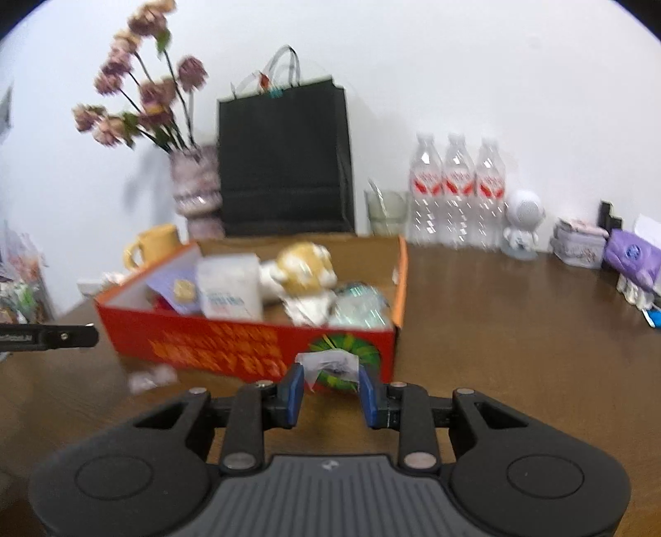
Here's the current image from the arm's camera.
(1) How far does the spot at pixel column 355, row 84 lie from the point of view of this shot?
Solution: roughly 51.6 cm
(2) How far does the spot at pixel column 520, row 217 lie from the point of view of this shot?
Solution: roughly 49.0 cm
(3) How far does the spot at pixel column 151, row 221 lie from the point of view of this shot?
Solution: roughly 79.4 cm
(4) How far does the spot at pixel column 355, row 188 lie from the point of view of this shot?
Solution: roughly 62.2 cm
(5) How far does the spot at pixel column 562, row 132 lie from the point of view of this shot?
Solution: roughly 43.4 cm
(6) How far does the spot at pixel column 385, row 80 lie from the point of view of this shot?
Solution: roughly 49.9 cm
